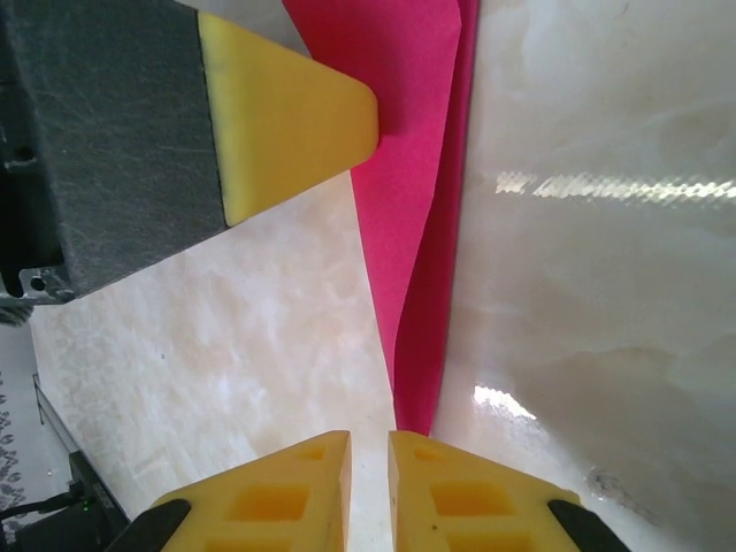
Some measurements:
(1) How should I move — left/right, up/down — so the gripper aims at the pink paper sheet seen at (407, 48), in cm? A rough figure will do. Tell me briefly.
Solution: The move is 1 cm right and 8 cm up.
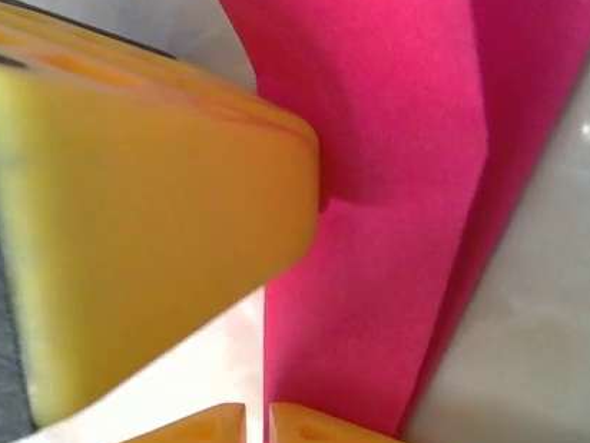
(2) How should I move — left/right, up/down — so the gripper aims at the pink paper sheet seen at (352, 25), in cm? A rough figure will do. Tell me briefly.
Solution: The move is 1 cm right and 6 cm up.
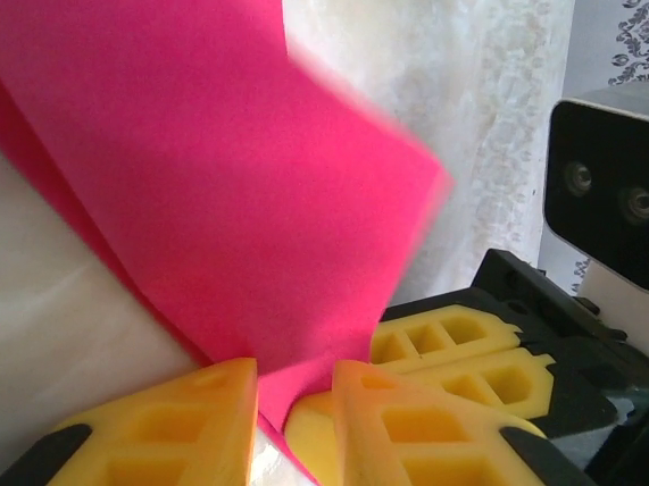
(3) How should I move — left/right, up/down — so the gripper aims at the pink paper sheet seen at (261, 212), in cm? A rough figure will do. Tell me briefly.
Solution: The move is 1 cm left and 4 cm up.
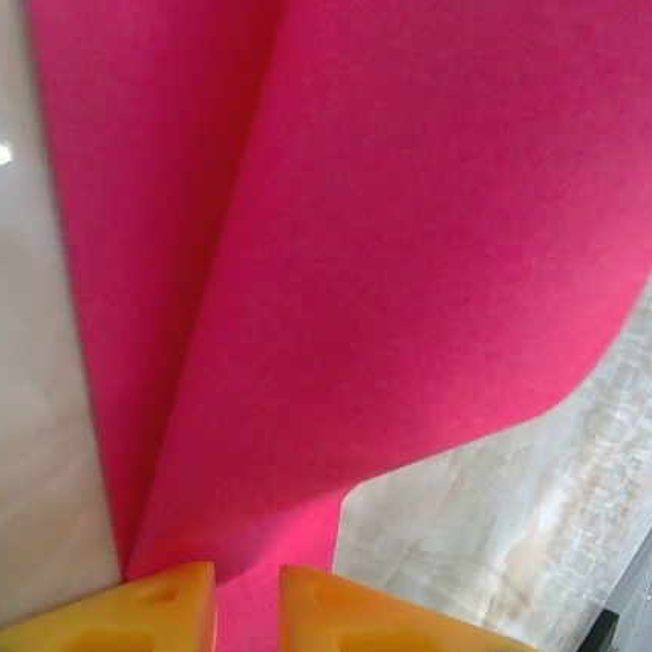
(4) How should I move — left/right, up/down — so the gripper aims at the pink paper sheet seen at (366, 230), in cm? A rough figure will do. Tell me briefly.
Solution: The move is 2 cm right and 5 cm up.
